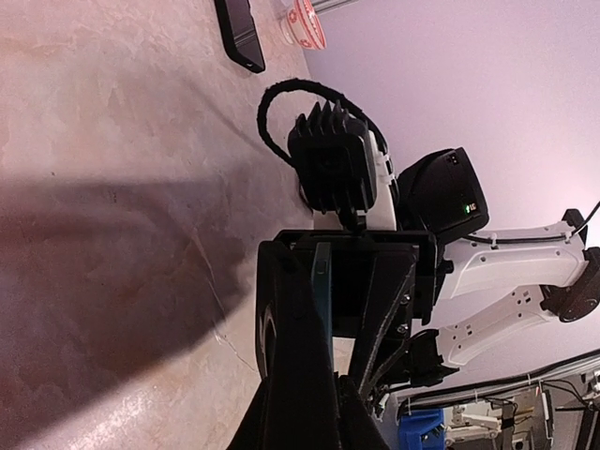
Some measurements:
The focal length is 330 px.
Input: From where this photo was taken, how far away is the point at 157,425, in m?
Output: 0.133m
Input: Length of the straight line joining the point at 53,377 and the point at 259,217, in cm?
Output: 22.1cm
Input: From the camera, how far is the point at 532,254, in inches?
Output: 11.8in
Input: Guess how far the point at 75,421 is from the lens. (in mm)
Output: 95mm
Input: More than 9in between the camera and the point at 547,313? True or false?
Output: True
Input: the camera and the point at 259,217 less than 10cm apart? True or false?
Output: False
